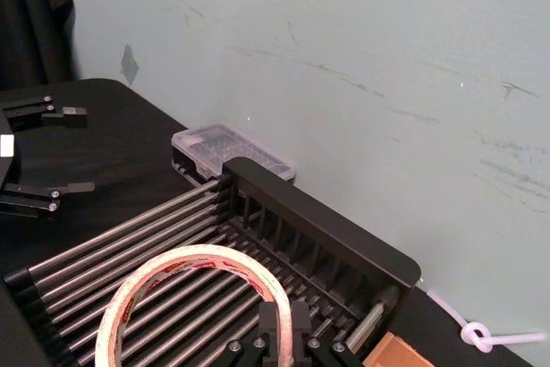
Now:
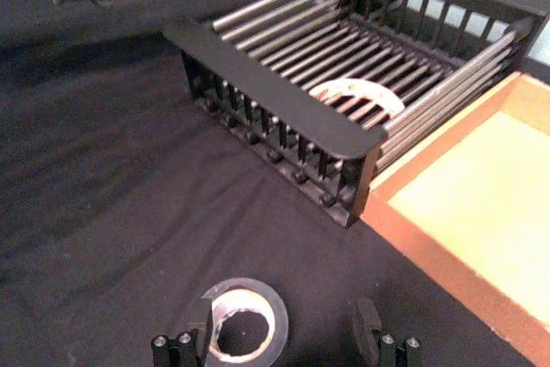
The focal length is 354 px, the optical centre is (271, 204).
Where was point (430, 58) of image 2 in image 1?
[308, 286]
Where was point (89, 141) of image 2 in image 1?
out of view
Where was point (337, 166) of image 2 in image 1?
out of view
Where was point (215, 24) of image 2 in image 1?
[35, 267]
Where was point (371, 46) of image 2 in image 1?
hidden
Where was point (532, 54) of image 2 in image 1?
hidden
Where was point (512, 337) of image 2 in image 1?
out of view
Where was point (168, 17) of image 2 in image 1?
hidden
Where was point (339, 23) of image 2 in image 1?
[217, 228]
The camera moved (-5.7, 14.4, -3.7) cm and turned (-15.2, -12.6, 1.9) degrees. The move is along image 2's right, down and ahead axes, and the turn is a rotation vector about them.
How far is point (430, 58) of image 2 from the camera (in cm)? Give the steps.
In image 1: (308, 286)
Lens distortion: small
With the camera's turn undone = (308, 286) rotated by (15.2, 12.6, -1.9) degrees = (390, 189)
Parallax in y = 189 − 58 = 131 px
Pixels from centre = 189 − 204 = -15 px
Depth = (focal length × move down − pixels from centre × move ahead) / parallax = (354 × 14.4 − (-15) × (-3.7)) / 131 = (5097.6 − 55.5) / 131 = 5042.1 / 131 = 38.5 cm
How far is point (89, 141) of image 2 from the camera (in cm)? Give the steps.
In image 1: out of view, so can't triangulate
Depth ≈ 34.9 cm
